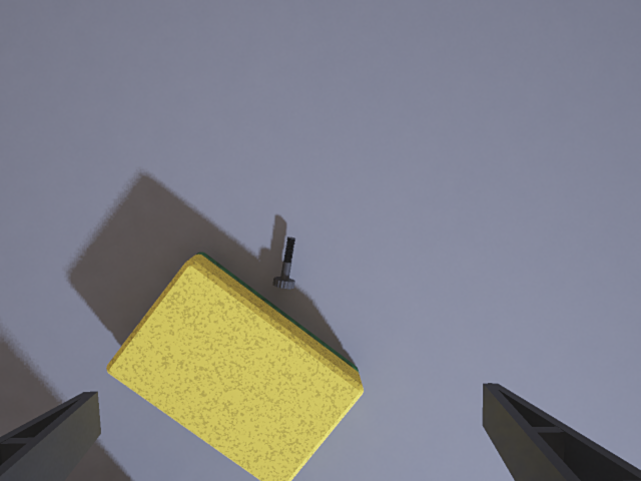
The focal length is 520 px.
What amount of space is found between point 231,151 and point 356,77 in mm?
62

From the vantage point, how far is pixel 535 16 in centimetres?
22.5

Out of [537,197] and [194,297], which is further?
[537,197]

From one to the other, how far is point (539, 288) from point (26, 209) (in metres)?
0.231

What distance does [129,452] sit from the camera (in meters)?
0.243

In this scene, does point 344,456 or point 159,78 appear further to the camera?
point 344,456

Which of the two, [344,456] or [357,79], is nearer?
[357,79]

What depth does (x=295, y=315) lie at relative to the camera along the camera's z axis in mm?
238

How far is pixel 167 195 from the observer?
0.752 ft

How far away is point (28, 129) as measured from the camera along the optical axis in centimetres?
22.4

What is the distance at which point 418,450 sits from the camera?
0.248 meters

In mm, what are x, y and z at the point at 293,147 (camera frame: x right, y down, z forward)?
(-12, -40, 228)

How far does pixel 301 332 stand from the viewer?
22.7 cm

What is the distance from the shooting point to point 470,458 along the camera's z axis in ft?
0.817

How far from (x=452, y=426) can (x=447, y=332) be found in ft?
0.151

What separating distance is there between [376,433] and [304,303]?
0.071 meters

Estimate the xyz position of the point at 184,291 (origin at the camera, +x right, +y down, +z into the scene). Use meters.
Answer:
(-0.054, 0.020, 0.210)

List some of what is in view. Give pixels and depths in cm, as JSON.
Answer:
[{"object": "bolt", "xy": [286, 267], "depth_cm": 22.8}, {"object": "sponge", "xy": [237, 371], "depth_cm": 21.4}]
